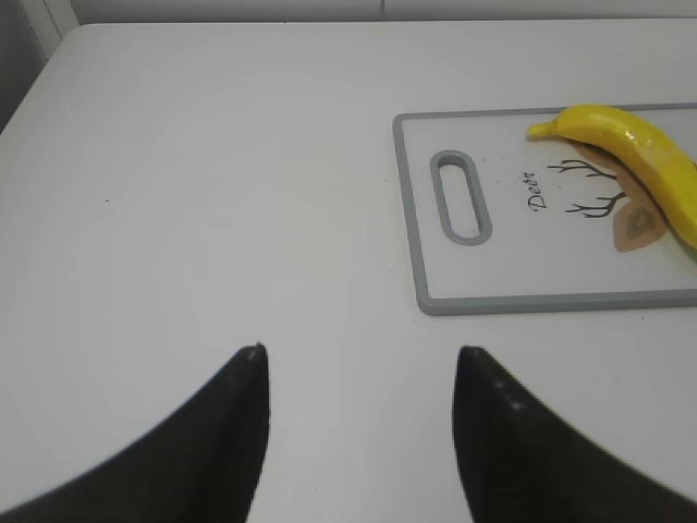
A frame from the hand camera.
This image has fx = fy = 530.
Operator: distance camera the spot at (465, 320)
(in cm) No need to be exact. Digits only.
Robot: 39
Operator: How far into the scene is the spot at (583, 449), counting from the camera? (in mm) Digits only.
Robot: 79
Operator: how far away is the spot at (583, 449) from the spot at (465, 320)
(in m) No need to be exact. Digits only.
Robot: 0.32
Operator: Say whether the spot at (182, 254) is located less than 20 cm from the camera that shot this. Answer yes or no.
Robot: no
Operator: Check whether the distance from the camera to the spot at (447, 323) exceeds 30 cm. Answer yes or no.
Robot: yes
